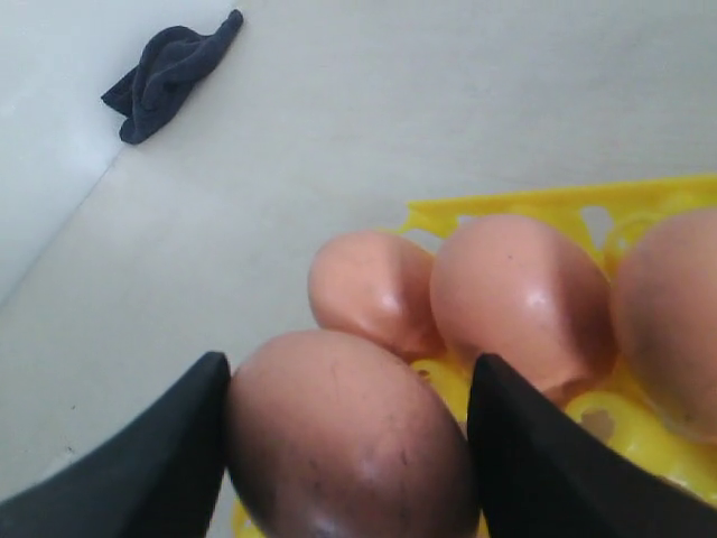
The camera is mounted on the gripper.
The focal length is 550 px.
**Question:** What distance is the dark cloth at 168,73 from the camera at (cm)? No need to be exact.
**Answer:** Its depth is about 63 centimetres.

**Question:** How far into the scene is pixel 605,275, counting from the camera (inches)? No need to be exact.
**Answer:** Its depth is about 5 inches.

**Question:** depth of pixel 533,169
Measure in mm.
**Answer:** It's roughly 238 millimetres from the lens.

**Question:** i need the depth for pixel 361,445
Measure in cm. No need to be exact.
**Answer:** That's 9 centimetres.

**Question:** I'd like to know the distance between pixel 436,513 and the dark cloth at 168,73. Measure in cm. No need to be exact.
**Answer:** Roughly 64 centimetres in a straight line.

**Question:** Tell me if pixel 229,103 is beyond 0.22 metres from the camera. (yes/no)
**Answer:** yes

